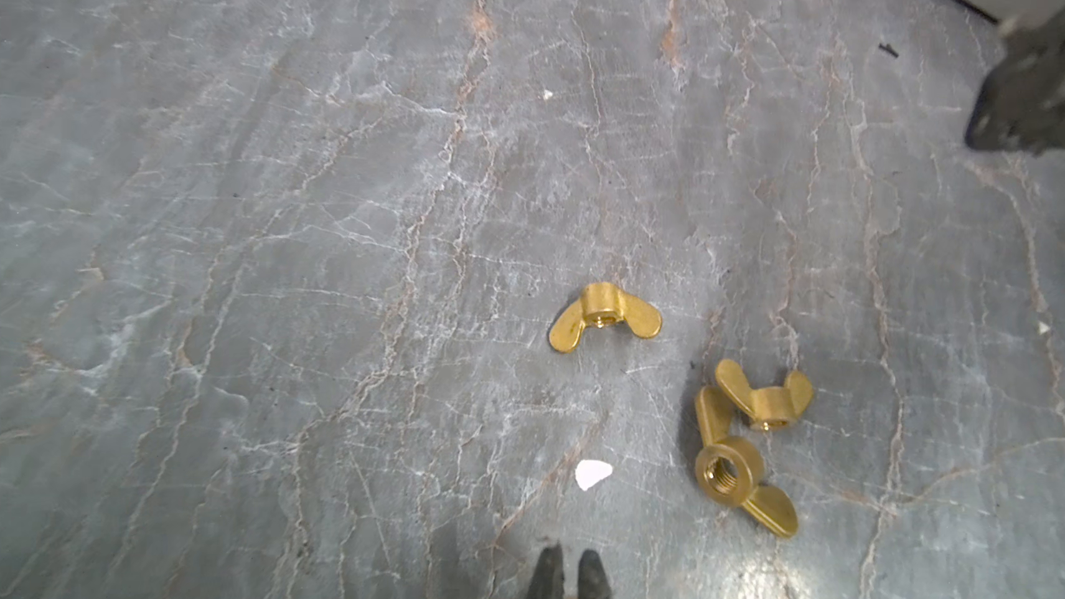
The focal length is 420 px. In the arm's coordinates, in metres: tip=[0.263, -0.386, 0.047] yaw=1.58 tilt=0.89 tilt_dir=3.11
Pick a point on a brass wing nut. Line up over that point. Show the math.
Brass wing nut: at (602, 307)
Going straight down, the gripper lands at: (564, 554)
Error right in the image: about 0.013 m
Error up in the image: about 0.071 m
Image right, in the arm's axes = (cos(yaw), sin(yaw)) = (cos(1.58), sin(1.58)) = (-0.009, 1.000)
Image up, in the arm's axes = (-sin(yaw), cos(yaw)) = (-1.000, -0.009)
Move = error right * image right + error up * image up = 0.013 * (-0.009, 1.000) + 0.071 * (-1.000, -0.009) = (-0.071, 0.012) m
Goal = tip + move = (0.263, -0.386) + (-0.071, 0.012) = (0.192, -0.374) m
Length of the move = sqrt((-0.071)^2 + 0.012^2) = 0.072 m
Lined up before the move (within 0.02 m)? 0.072 >= 0.02, so no
